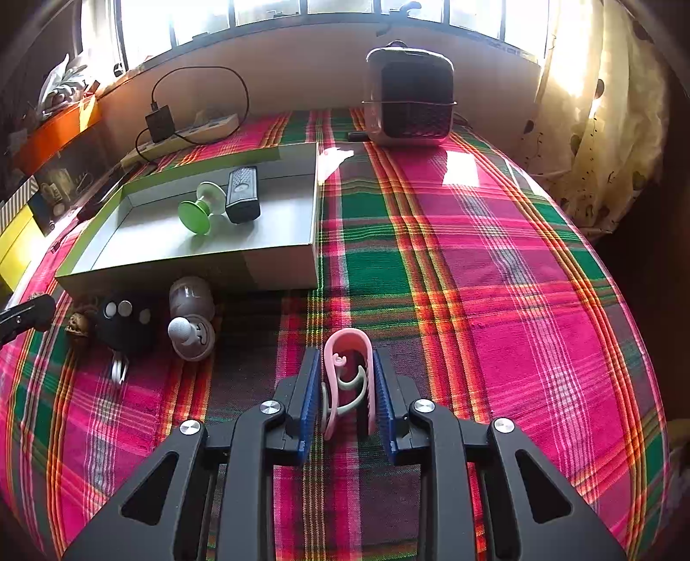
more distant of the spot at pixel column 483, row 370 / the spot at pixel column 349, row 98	the spot at pixel column 349, row 98
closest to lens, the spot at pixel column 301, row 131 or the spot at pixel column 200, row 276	the spot at pixel column 200, row 276
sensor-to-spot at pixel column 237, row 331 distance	14.1 centimetres
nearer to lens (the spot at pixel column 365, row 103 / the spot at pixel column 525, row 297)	the spot at pixel column 525, row 297
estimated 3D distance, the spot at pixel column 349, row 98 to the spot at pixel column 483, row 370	53.3 centimetres
